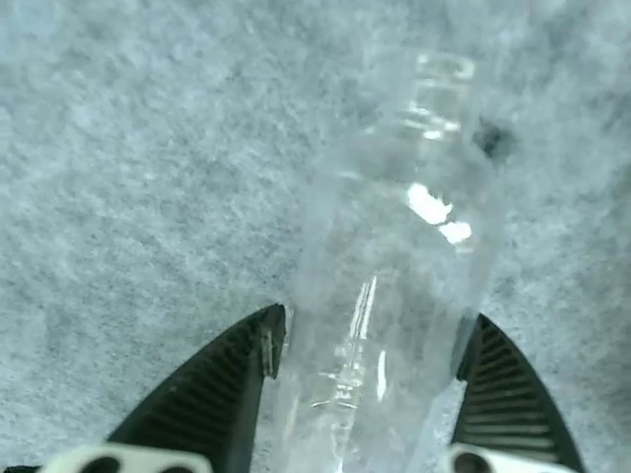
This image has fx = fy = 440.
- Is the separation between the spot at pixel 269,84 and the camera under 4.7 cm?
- No.
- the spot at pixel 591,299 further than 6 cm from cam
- Yes.
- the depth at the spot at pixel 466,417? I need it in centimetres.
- 8.7 cm.
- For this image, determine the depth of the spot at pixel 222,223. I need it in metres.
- 0.121 m.
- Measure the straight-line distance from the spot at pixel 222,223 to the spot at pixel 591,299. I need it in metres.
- 0.104 m.
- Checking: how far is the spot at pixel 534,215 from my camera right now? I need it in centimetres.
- 11.4 cm.
